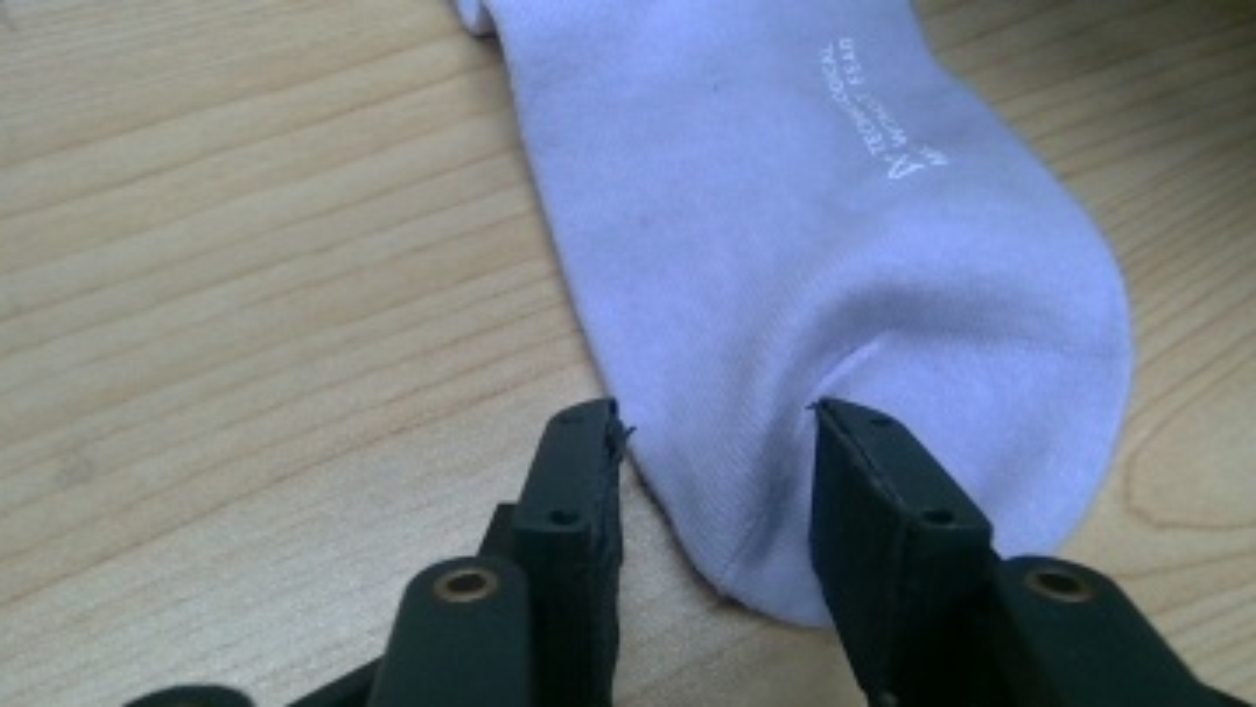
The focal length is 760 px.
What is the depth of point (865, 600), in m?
0.078
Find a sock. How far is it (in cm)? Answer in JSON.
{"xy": [823, 236], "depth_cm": 10.7}
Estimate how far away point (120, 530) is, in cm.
10.8
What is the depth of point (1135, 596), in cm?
11.2
